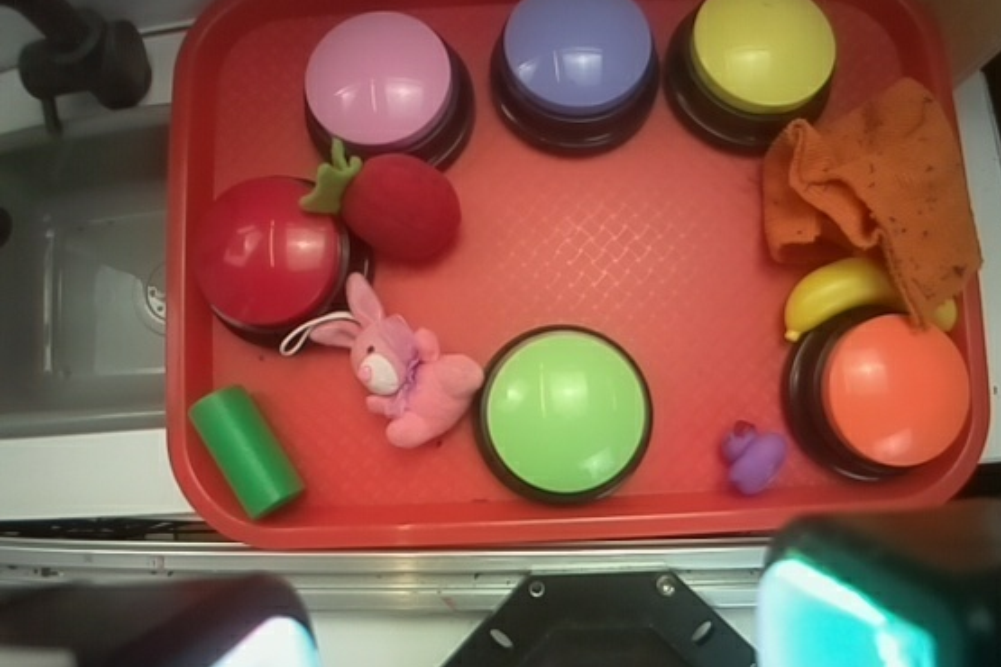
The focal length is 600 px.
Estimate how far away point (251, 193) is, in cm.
27.7
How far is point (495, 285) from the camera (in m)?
0.308
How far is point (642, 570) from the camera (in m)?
0.286
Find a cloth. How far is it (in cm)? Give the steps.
Position in the image: (882, 181)
Opposite edges: (766, 230), (966, 193)
Size in pixels = √((966 - 766)² + (230 - 193)²) = 203 px
Actual size ≈ 9.5 cm
Distance = focal length · actual size / size in pixels = 600 · 9.5 / 203 = 28.1 cm
